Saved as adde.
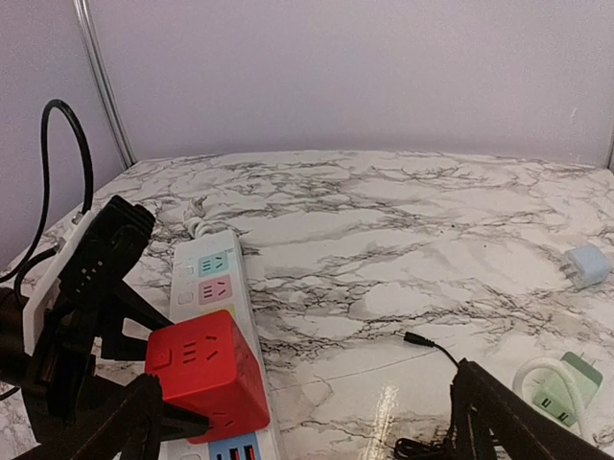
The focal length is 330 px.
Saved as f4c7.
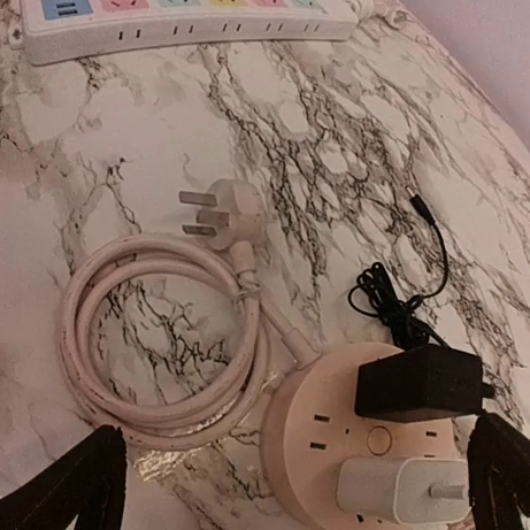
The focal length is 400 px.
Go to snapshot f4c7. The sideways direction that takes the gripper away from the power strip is right.
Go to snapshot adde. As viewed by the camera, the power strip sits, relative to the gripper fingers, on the left.
